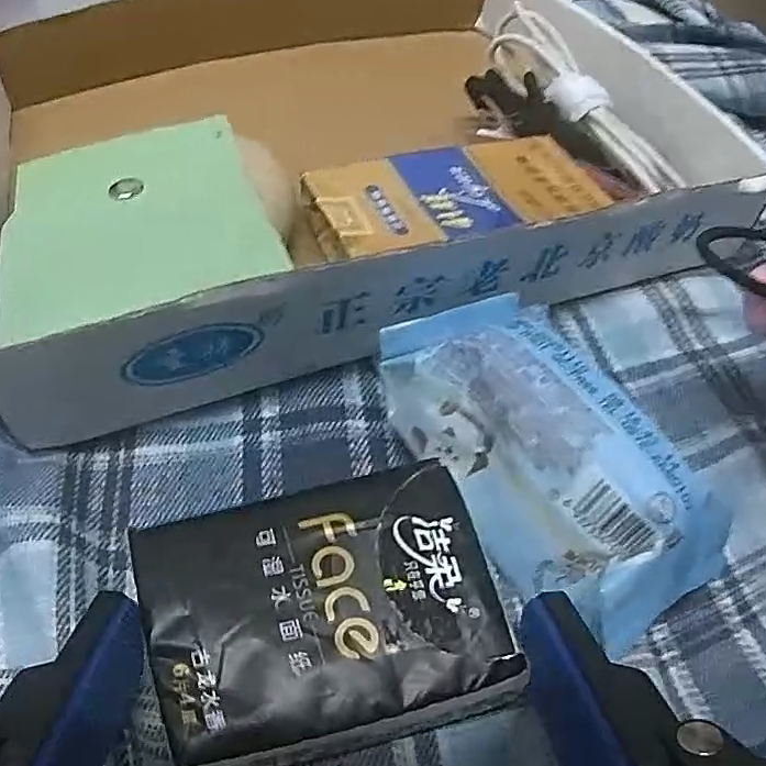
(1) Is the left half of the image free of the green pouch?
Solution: no
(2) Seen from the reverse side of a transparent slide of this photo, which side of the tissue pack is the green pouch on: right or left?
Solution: right
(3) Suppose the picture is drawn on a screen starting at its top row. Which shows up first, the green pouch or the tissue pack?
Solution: the green pouch
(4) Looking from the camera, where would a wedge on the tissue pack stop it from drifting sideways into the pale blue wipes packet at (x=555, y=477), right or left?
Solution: right
